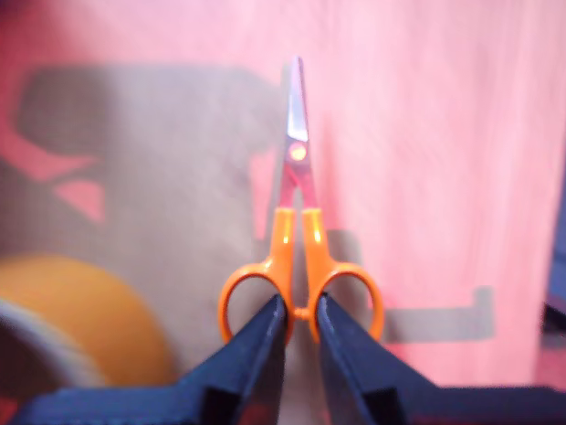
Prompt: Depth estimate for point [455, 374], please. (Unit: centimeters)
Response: 14.9

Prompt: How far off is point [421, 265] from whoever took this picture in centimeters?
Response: 14.7

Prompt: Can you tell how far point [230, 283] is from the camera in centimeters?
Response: 13.1

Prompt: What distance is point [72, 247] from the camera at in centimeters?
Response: 14.7

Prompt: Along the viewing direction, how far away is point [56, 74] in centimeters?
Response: 14.4

